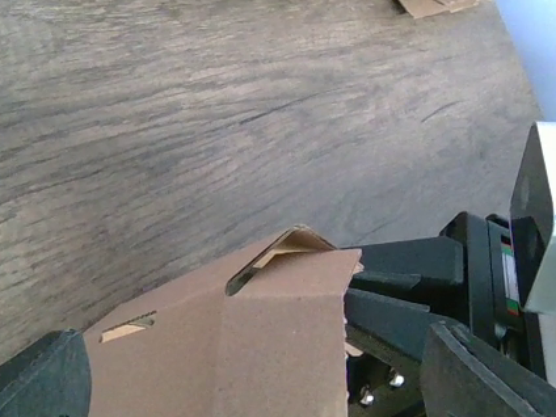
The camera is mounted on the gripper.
How much further along its pointing direction must the tool tip go to reach the level of the paper box at pixel <217, 367>? -> 1.0 inches
Is the gripper lined up with the paper box at pixel <217, 367> to within 0.8 inches? -> no
